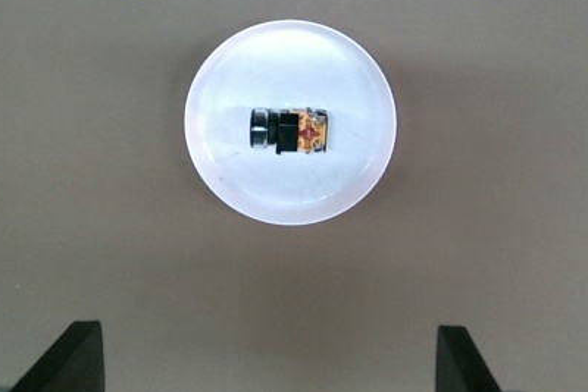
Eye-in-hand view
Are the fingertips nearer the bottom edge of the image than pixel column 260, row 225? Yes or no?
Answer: Yes.
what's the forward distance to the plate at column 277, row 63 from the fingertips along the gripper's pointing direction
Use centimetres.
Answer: 34.3cm.
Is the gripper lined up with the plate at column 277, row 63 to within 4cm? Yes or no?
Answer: No.
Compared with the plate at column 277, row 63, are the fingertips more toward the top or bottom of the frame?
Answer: Bottom.
